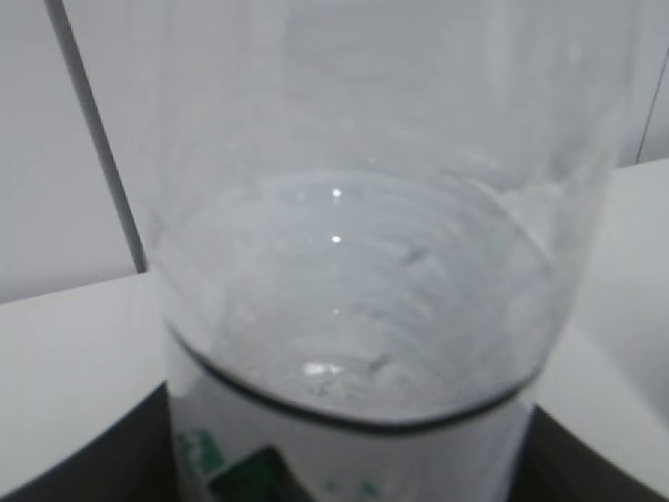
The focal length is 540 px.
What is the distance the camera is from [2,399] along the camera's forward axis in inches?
11.57

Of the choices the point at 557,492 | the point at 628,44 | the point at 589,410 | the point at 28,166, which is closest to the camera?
the point at 557,492

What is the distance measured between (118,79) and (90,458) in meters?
0.268

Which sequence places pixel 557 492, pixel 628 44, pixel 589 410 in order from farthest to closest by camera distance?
pixel 628 44, pixel 589 410, pixel 557 492

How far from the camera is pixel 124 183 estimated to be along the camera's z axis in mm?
339

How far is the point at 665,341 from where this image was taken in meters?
0.300

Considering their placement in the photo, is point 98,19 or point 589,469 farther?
point 98,19

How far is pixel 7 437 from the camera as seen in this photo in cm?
27.4

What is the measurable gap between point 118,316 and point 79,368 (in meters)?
0.042

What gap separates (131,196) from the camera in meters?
0.346

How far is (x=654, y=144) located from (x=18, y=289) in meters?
0.503

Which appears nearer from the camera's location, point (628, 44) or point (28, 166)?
point (28, 166)

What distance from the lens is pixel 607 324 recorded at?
313mm

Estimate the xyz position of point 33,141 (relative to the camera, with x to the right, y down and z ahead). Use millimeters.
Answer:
(-171, -63, 312)

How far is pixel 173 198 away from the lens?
34.0 cm

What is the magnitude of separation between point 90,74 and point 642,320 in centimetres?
33.6

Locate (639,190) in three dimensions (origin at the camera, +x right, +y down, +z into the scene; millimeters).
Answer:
(234, -47, 422)

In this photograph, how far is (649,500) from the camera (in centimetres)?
7.3

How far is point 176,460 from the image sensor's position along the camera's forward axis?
93 millimetres

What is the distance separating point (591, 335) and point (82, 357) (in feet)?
0.942

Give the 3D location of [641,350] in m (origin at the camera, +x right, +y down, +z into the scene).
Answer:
(0.164, 0.053, 0.296)
